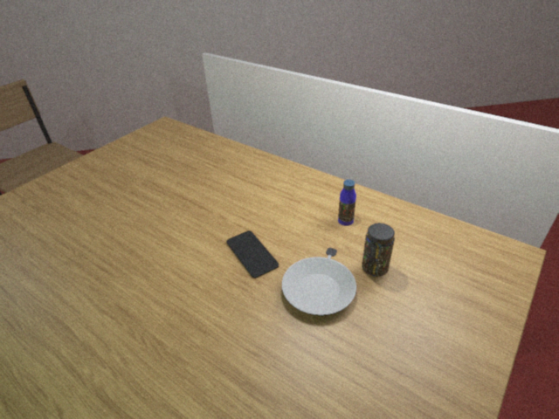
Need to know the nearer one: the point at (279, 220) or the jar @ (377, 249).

jar @ (377, 249)

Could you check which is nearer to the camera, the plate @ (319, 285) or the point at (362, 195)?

plate @ (319, 285)

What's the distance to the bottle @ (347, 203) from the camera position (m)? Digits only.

1.015

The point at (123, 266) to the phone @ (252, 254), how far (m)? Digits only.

0.325

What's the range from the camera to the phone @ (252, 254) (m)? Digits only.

0.980

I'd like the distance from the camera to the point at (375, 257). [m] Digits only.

0.877

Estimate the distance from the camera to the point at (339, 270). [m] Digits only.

0.918

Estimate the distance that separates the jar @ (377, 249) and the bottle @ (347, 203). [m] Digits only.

0.192

